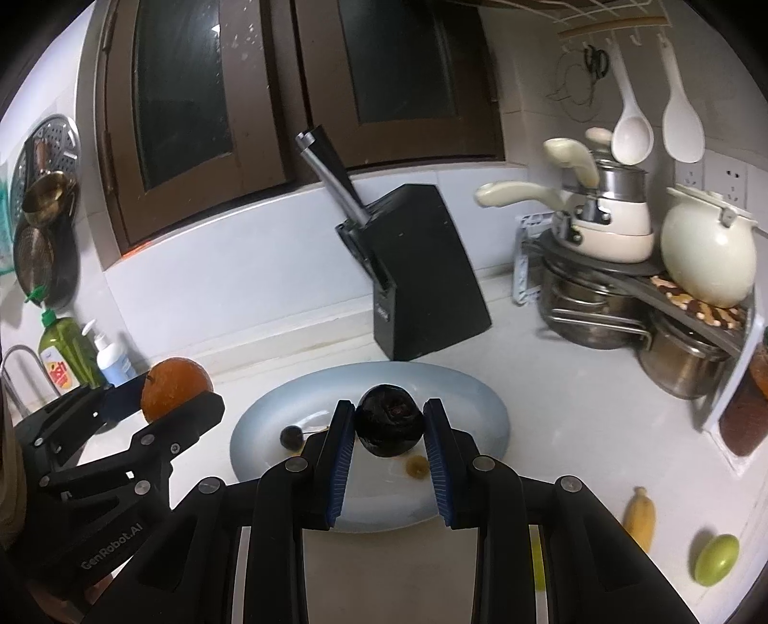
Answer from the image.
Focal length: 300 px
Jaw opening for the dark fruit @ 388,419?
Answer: I'd say 1.1 inches.
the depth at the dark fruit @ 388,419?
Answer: Depth: 4.4 inches.
